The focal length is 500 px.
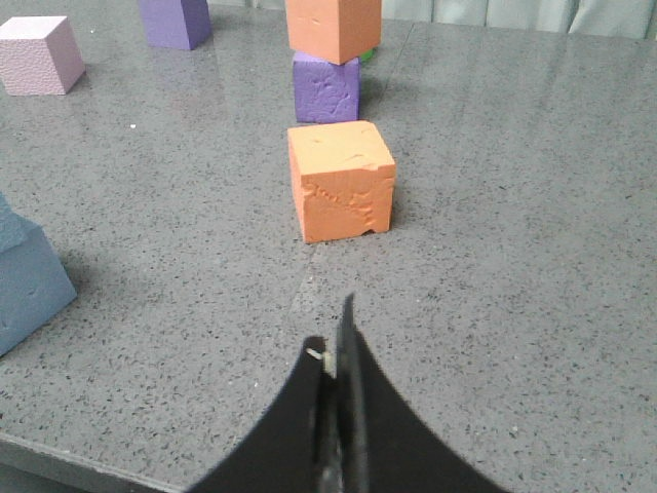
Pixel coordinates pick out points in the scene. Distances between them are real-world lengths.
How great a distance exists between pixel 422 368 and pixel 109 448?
16.6 cm

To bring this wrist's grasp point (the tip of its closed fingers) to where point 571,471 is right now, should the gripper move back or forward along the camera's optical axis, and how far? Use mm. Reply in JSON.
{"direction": "forward", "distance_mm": 122}

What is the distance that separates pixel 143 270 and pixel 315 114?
22.6 centimetres

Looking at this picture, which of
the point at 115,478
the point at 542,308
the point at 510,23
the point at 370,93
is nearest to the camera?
the point at 115,478

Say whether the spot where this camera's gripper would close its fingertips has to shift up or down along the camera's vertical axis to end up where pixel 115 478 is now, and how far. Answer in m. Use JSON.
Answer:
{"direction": "down", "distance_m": 0.084}

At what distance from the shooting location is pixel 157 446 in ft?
0.823

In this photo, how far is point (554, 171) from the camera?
420mm

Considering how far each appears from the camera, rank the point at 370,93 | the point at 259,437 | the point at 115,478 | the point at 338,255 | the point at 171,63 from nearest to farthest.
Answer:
the point at 259,437, the point at 115,478, the point at 338,255, the point at 370,93, the point at 171,63

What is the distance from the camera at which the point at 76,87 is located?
1.800ft

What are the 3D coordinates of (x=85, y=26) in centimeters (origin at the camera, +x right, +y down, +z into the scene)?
(-32.3, -28.1, 68.8)

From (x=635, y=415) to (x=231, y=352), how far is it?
215 millimetres

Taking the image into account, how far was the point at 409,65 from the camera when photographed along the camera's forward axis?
22.83 inches

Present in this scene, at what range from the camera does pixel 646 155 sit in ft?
1.426

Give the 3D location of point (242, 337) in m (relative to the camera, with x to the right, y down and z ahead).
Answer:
(-0.049, 0.061, 0.298)

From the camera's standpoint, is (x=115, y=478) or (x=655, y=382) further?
(x=655, y=382)

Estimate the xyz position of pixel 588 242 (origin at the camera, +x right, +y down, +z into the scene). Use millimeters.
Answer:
(183, 6, 355)

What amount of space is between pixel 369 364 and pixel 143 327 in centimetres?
24.2

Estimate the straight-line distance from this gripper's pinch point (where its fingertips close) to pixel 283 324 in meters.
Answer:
0.192

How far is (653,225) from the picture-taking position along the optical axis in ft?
1.204

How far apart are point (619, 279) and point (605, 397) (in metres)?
0.094

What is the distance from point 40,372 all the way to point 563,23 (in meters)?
0.677

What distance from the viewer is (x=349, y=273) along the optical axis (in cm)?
33.5

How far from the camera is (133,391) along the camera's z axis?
0.898ft

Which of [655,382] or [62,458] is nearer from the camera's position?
[62,458]

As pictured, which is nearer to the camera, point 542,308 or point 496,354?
point 496,354

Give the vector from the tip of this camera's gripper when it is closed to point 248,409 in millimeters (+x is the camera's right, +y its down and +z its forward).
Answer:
(-43, 59, 148)

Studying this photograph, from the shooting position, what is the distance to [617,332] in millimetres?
297
